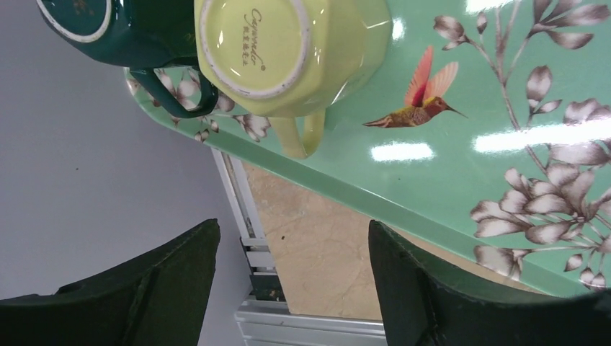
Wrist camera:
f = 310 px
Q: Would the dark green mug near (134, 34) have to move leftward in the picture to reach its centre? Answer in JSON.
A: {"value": "no"}
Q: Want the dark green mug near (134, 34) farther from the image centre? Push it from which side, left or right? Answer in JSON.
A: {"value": "right"}
